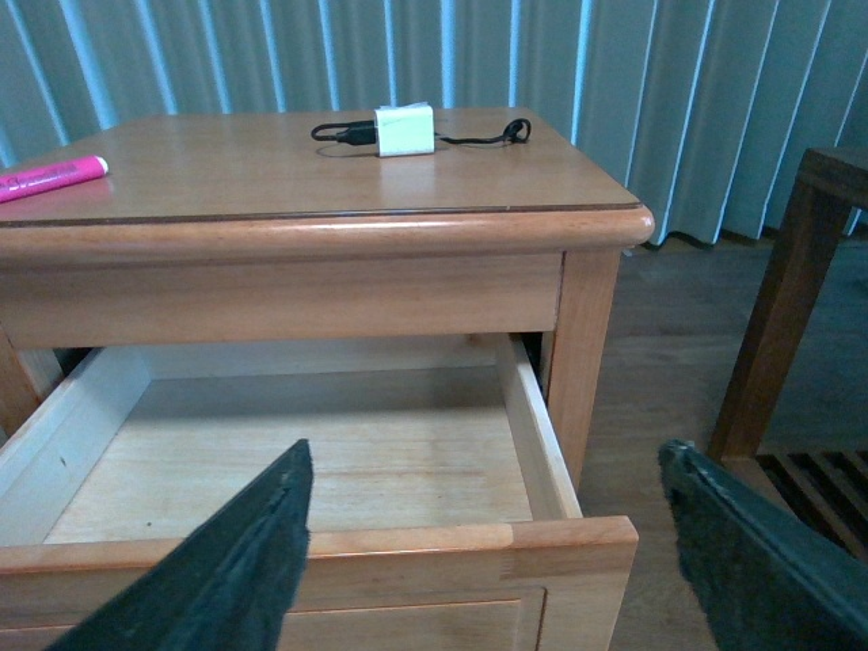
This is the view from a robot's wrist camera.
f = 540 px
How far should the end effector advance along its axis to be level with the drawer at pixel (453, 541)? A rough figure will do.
Close to 0.08 m.
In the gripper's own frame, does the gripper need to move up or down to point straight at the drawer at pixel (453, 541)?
The gripper should go down.
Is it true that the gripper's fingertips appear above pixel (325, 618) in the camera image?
Yes.
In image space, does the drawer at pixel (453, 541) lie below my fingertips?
Yes.
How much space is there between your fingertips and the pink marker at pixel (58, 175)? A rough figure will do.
The gap is 0.42 m.
